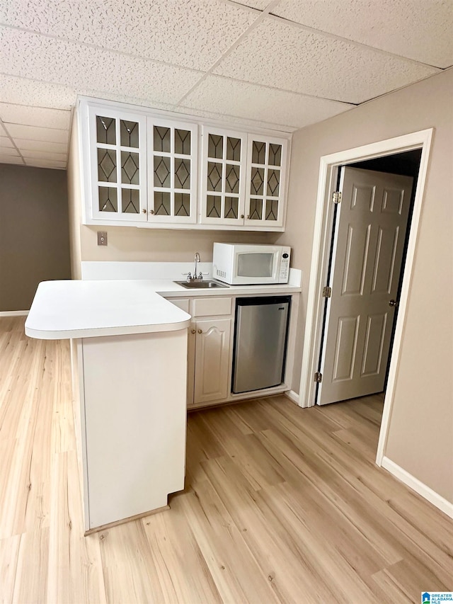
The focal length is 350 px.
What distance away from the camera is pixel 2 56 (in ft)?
5.78

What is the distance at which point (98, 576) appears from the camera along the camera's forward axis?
1439 mm

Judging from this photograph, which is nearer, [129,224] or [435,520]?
[435,520]

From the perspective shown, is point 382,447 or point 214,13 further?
point 382,447

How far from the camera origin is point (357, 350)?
3.02 meters

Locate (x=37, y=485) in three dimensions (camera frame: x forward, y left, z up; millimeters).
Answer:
(1943, 1048, -1019)

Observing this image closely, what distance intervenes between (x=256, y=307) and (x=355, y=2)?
6.28ft

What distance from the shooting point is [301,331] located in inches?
116

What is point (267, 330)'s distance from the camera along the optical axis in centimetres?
290

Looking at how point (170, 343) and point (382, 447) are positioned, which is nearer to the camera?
point (170, 343)

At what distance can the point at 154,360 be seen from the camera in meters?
1.65

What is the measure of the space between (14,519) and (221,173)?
8.49ft

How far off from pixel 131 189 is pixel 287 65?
1.36m

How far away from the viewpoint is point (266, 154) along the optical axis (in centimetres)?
295

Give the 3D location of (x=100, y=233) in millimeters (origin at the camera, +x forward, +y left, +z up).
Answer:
(2838, 1025, 557)

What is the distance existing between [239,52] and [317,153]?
4.05 feet

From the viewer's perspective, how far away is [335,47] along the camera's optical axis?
62.2 inches

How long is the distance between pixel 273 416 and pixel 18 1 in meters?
2.77

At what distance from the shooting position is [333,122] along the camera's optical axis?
2537mm

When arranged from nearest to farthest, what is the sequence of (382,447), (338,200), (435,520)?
(435,520)
(382,447)
(338,200)

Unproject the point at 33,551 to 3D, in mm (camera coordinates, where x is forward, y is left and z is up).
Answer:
(1544, 851, -1100)

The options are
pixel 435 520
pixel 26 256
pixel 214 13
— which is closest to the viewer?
pixel 214 13

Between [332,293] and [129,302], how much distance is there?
162 centimetres
